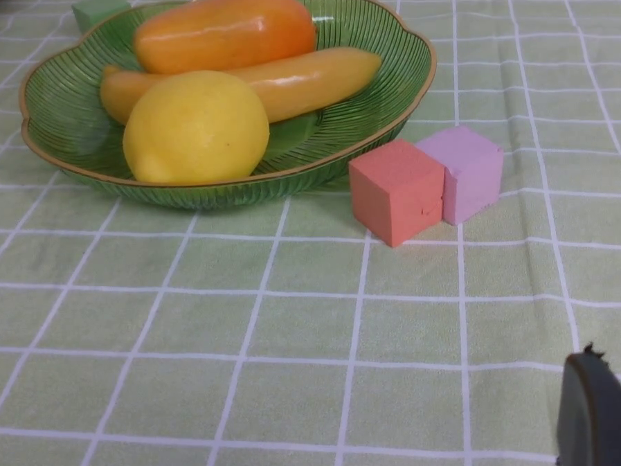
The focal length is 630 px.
Tell me how far it is between the spot at pixel [178, 413] and the plate at [68, 118]. In cm, please. Round it. -> 23 cm
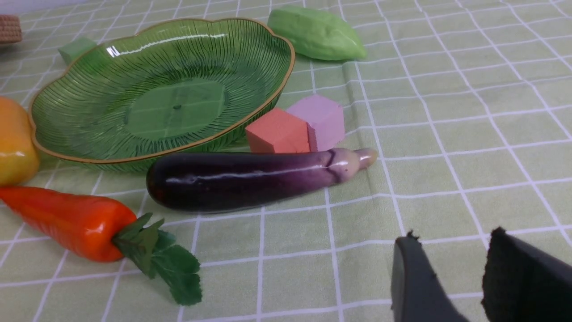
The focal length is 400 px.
Tell me how far it is between the spot at pixel [451, 103] and the pink block at [319, 118]. In cm, please. Round it. -> 13 cm
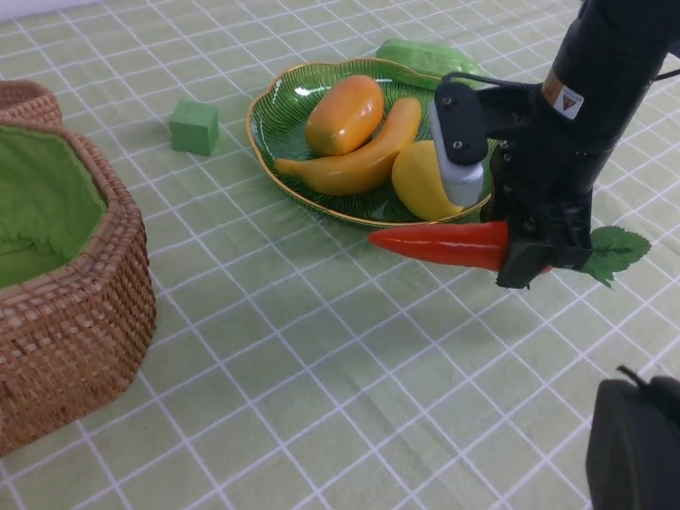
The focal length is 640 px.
Tell me how far it is between the gourd at [428, 55] and the mango at [345, 115]. In cm, please. Round it. -> 16 cm
